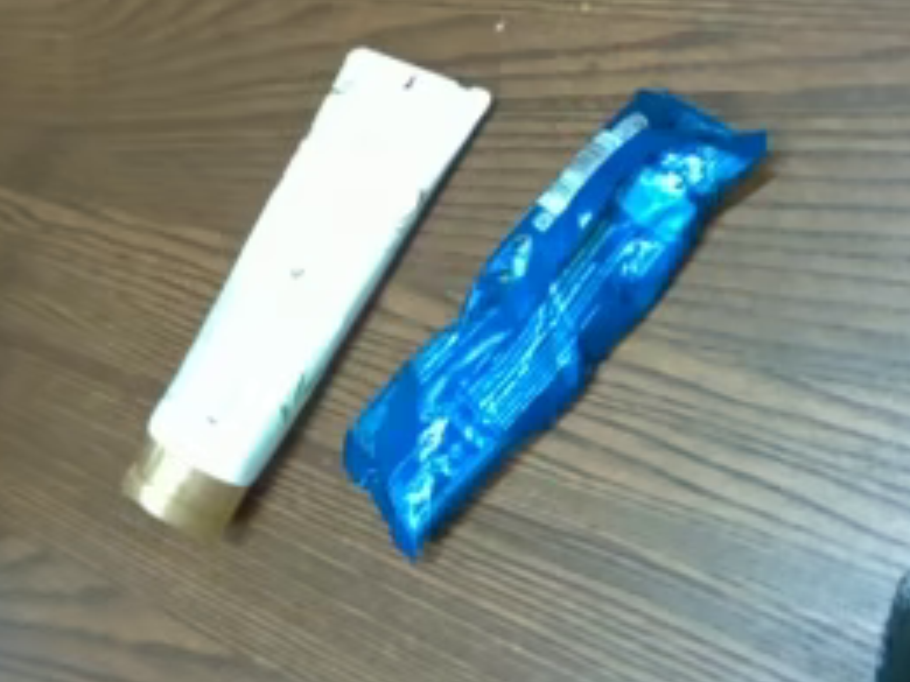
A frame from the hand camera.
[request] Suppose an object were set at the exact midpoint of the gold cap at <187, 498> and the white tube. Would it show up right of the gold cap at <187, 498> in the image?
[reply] yes
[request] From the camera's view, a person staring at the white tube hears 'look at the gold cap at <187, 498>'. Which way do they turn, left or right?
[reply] left
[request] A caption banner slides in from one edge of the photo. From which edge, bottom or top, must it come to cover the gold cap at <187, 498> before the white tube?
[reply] bottom
